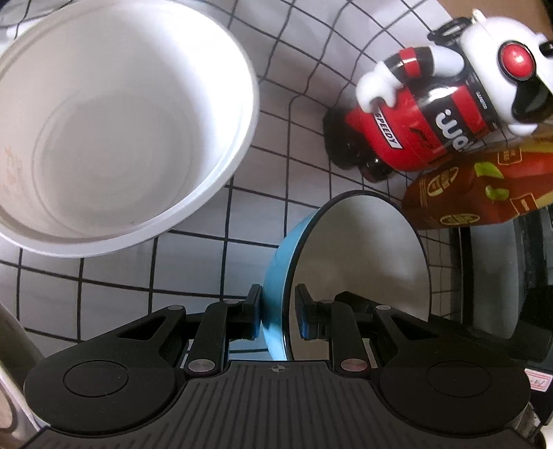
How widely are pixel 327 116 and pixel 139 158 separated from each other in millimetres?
188

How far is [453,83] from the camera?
12.6cm

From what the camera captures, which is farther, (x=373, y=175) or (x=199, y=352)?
(x=373, y=175)

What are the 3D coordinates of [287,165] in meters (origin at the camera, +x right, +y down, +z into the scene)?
(0.008, -0.054, 0.216)

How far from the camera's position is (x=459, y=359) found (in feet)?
0.171

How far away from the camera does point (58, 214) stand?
4.66 inches

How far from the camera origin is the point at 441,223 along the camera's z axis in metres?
0.254

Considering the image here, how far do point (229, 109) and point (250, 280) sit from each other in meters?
0.116

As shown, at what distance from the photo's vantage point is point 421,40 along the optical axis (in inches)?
7.13

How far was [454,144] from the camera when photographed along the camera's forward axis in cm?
16.0

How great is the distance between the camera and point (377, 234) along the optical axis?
192mm

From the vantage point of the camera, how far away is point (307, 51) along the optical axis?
7.54 inches

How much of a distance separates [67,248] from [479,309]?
472mm

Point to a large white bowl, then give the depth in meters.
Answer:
(114,117), 0.145 meters

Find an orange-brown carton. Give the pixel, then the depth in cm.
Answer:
[484, 193], 18.4 cm

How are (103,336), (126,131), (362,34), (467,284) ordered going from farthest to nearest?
(467,284) → (362,34) → (126,131) → (103,336)

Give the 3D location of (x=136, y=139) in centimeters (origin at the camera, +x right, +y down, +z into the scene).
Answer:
(-10.0, -6.2, 15.3)

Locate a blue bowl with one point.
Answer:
(359,263)

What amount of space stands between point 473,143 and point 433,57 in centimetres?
8.2

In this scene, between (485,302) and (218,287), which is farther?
(485,302)
